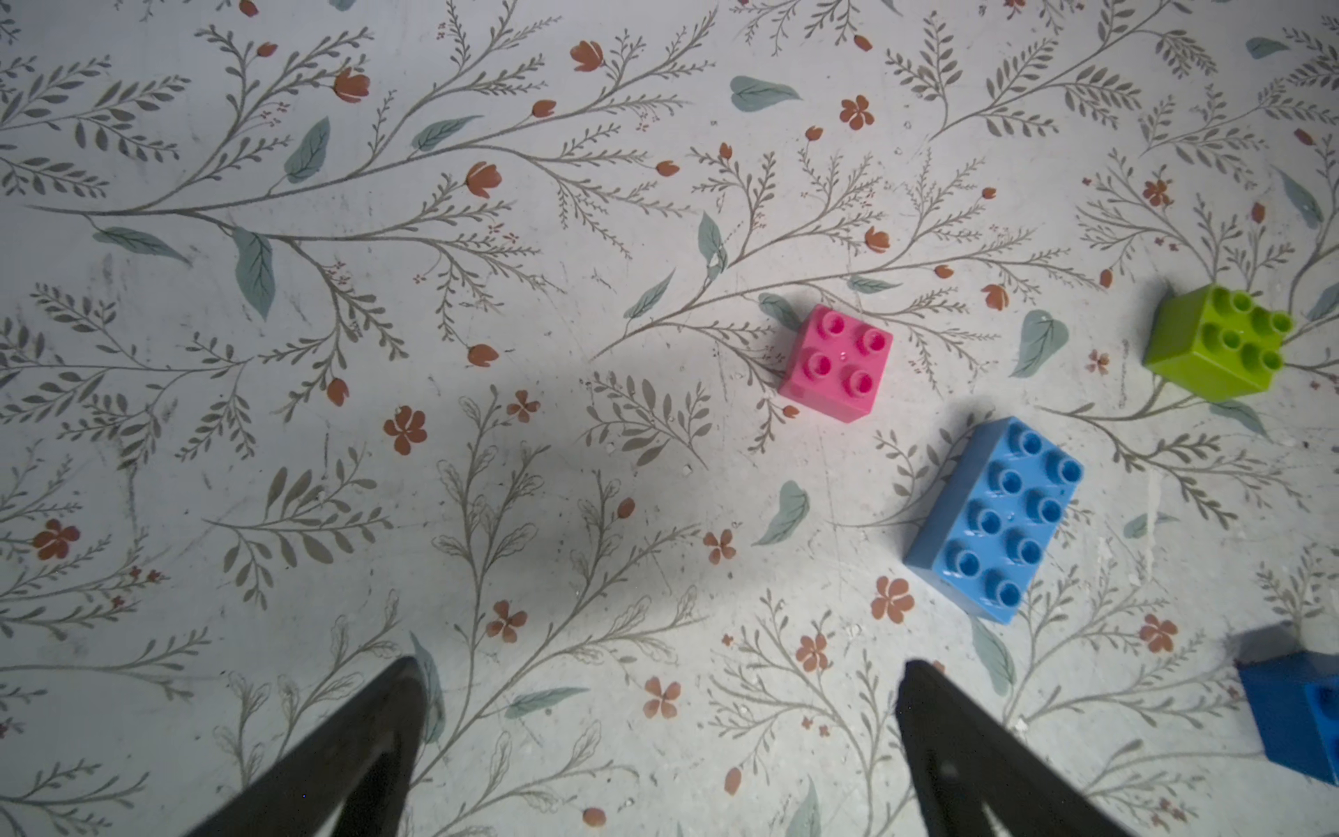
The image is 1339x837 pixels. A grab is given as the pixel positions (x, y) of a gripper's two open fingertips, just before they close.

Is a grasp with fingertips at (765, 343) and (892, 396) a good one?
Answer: Yes

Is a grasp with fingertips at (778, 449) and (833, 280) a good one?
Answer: Yes

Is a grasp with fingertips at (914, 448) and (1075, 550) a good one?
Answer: Yes

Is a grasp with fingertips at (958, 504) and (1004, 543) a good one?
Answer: No

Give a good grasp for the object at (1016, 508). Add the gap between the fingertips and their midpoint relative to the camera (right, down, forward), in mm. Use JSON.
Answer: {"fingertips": [[919, 467], [1045, 580]], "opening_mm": 60, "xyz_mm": [119, 37, 180]}

